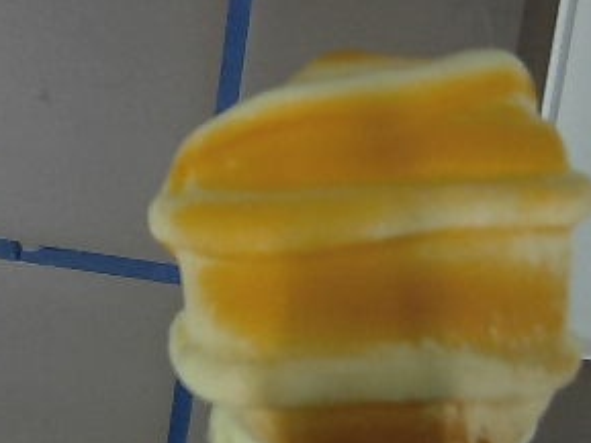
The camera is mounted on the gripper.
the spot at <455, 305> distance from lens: 14.5 cm
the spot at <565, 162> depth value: 15.3 cm
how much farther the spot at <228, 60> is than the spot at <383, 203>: 28.3 cm
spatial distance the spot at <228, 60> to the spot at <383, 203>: 29.4 cm
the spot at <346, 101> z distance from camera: 15.0 cm
